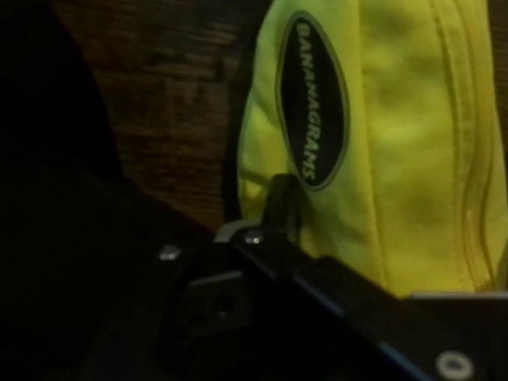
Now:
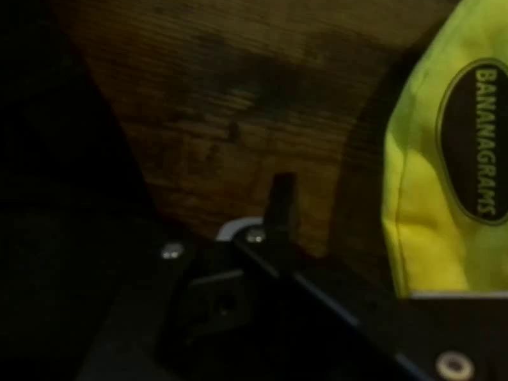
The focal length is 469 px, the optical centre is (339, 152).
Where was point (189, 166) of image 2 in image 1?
[176, 111]
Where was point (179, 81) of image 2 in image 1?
[153, 19]
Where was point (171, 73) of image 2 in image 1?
[143, 10]
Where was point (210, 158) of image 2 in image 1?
[197, 101]
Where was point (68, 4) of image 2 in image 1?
out of view
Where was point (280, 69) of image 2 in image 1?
out of view
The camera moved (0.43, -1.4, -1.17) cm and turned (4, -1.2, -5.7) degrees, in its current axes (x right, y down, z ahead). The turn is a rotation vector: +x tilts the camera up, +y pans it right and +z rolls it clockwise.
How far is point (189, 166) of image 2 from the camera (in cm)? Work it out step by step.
Same point in image 1: (176, 111)
Lens distortion: small
Corrected for the turn = (176, 111) rotated by (-4, 1.2, 5.7) degrees = (191, 129)
Shift in y = 129 - 166 = -37 px
Pixels from centre = 129 - 152 = -23 px
Depth = (focal length × move down - pixels from centre × move ahead) / shift = (469 × (-1.4) - (-23) × (-1.17)) / (-37) = (-656.6 - 26.91) / (-37) = -683.51 / (-37) = 18.5 cm
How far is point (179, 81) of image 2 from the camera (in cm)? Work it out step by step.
Same point in image 1: (153, 19)
Lens distortion: small
Corrected for the turn = (153, 19) rotated by (-4, 1.2, 5.7) degrees = (180, 38)
Shift in y = 38 - 81 = -43 px
Pixels from centre = 38 - 152 = -114 px
Depth = (focal length × move down - pixels from centre × move ahead) / shift = (469 × (-1.4) - (-114) × (-1.17)) / (-43) = (-656.6 - 133.38) / (-43) = -789.98 / (-43) = 18.4 cm
